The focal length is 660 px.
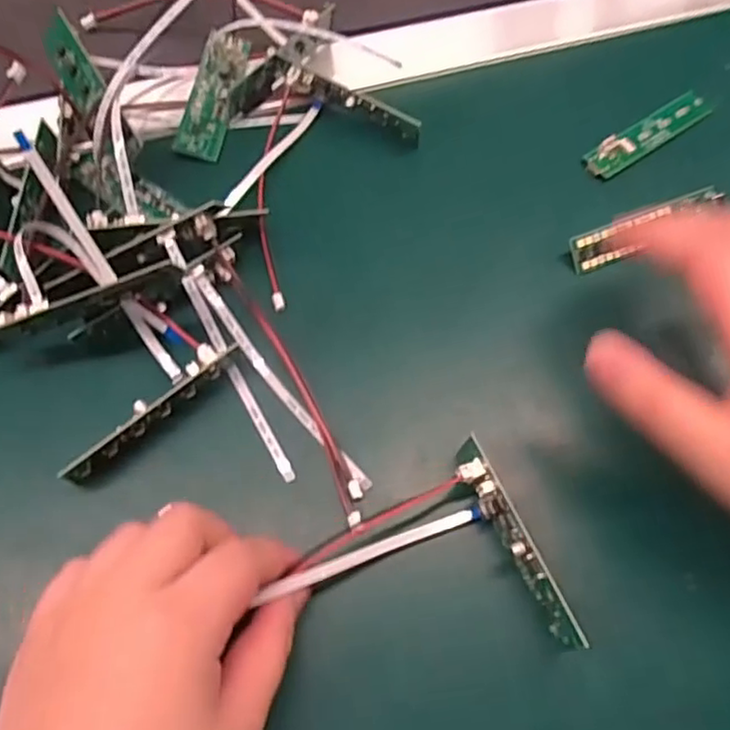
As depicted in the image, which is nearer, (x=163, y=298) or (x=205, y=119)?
(x=163, y=298)

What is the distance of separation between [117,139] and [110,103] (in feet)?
0.060

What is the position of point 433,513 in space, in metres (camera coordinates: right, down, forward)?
(0.027, 0.059, 0.261)

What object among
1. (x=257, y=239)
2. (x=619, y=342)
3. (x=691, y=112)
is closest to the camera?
(x=619, y=342)

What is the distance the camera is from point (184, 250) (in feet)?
0.896

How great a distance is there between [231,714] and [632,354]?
0.174m

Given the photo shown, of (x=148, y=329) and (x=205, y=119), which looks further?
(x=205, y=119)

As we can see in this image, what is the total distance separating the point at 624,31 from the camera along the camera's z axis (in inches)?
14.49

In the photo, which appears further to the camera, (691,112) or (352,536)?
(691,112)

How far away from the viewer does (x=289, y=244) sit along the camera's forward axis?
1.031 ft

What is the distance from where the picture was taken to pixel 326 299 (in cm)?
30.7

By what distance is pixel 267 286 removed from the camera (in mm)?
297

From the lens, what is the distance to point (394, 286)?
0.320 m

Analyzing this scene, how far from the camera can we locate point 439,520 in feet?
0.857

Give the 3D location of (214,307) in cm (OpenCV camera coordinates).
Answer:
(-6.4, -2.5, 27.9)

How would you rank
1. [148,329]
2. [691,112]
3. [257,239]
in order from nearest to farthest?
[148,329], [257,239], [691,112]

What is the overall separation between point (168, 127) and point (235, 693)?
0.265m

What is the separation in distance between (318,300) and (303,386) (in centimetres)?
4.7

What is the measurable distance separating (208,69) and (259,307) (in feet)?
0.480

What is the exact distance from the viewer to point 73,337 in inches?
10.44

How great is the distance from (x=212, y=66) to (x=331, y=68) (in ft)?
0.235

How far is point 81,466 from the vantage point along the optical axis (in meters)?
0.250

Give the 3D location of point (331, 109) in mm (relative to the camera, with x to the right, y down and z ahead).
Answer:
(-18, -136, 349)
